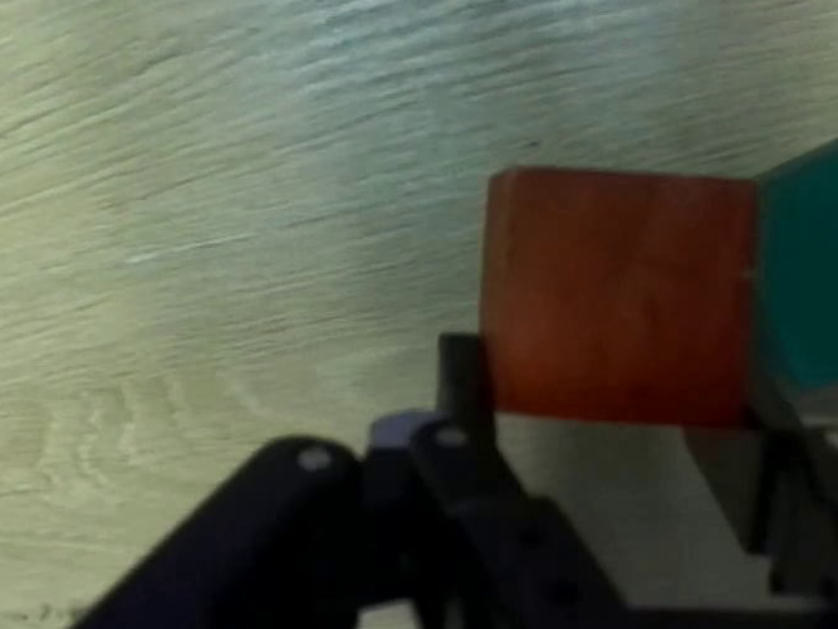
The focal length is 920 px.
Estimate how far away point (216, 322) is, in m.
0.288
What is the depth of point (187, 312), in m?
0.289
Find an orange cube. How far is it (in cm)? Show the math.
Pixel: (617, 276)
Edges: (609, 420), (625, 172)
Apparent size = √((625 − 609)² + (420 − 172)²) = 249 px
True size ≈ 4.0 cm
Distance from the camera = focal length × true size / apparent size = 920 × 4.0 / 249 = 14.8 cm
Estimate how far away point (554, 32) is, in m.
0.268
